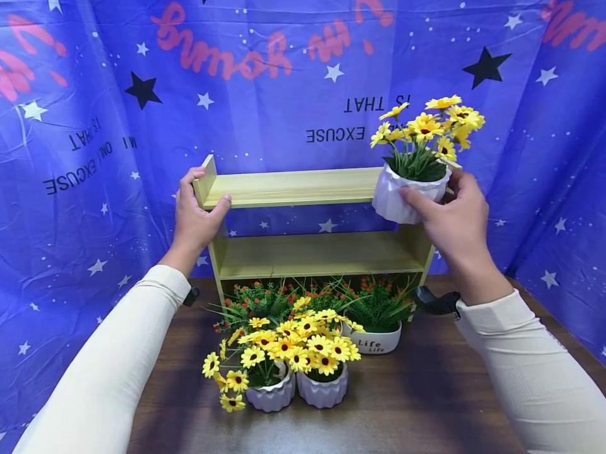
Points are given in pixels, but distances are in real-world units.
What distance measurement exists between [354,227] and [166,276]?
47.1cm

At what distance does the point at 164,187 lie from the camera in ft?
2.079

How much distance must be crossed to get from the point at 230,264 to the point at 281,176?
8.87 inches

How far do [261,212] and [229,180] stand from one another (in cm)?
14.3

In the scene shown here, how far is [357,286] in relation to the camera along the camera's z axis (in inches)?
23.90

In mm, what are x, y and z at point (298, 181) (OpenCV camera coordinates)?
(-9, -90, 529)

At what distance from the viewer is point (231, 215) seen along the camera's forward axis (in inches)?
25.97

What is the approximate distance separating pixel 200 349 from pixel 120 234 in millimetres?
335

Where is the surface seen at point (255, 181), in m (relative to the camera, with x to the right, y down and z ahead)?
(-0.090, -0.094, 0.545)

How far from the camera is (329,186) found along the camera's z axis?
506 millimetres

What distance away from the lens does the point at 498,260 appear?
819 millimetres

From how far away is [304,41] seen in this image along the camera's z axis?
1.622ft

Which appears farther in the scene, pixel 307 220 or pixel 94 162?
pixel 307 220

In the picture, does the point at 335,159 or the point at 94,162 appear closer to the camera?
the point at 94,162

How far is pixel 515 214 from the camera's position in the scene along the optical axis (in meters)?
0.729

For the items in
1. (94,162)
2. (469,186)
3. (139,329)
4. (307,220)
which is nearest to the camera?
(139,329)

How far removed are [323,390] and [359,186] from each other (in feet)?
1.215

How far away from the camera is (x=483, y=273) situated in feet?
1.152

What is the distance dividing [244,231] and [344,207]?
0.246 metres

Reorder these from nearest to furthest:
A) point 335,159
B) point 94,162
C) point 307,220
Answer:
1. point 94,162
2. point 335,159
3. point 307,220

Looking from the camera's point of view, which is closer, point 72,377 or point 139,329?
point 72,377

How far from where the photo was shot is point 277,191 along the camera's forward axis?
1.672ft

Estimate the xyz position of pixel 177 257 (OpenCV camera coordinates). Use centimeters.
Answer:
(-18.0, 4.8, 40.7)
